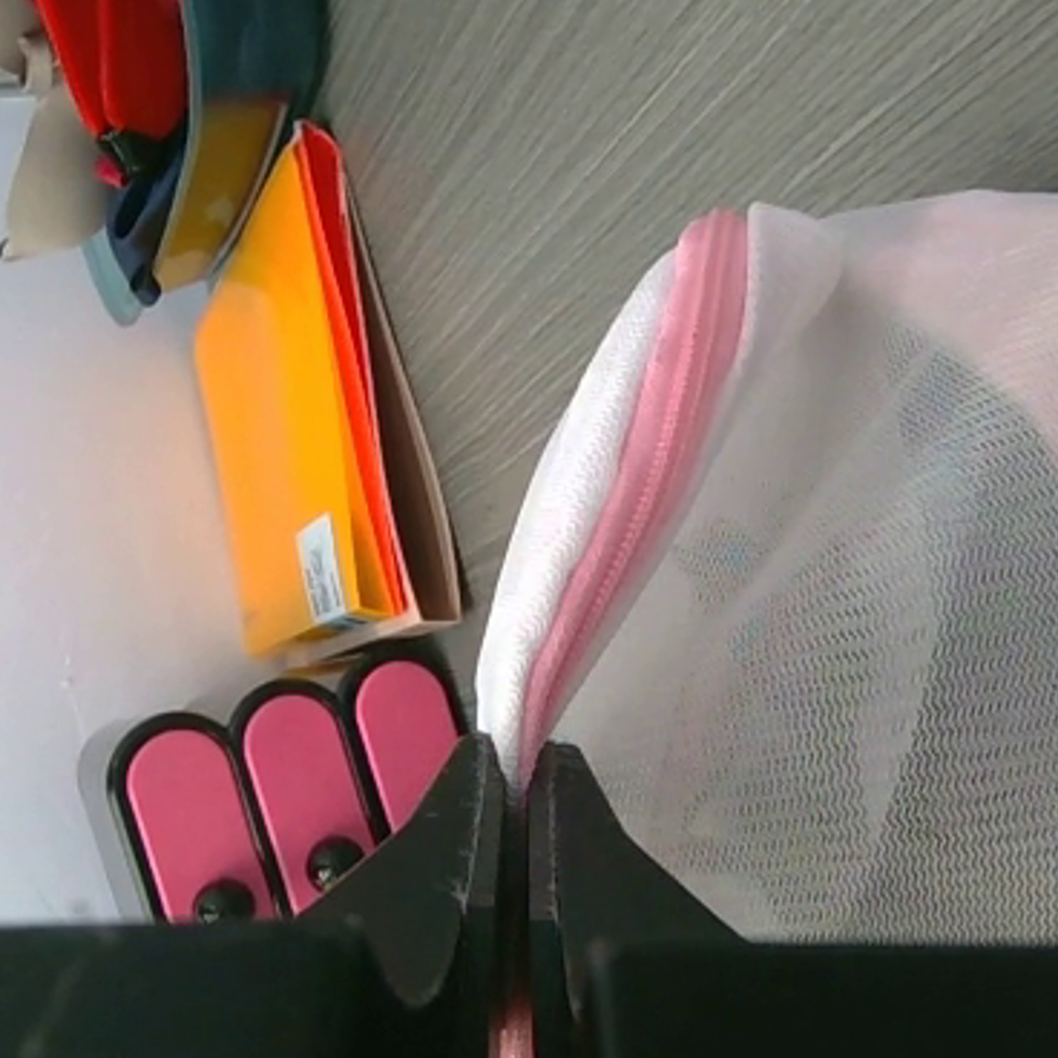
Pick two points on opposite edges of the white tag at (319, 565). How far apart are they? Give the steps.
Physical size ≈ 5.2 cm
Endpoints: (313, 526), (329, 622)
Size in pixels = √((329 − 313)² + (622 − 526)²) = 97 px
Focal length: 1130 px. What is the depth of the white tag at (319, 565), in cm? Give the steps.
Distance = focal length × physical size / size in pixels = 1130 × 5.2 / 97 = 60.6 cm
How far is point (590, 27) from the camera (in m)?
0.36
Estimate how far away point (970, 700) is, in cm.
18.3
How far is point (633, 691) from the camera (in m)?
0.18
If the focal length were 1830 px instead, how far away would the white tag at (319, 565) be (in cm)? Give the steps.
Distance = focal length × physical size / size in pixels = 1830 × 5.2 / 97 = 98.1 cm
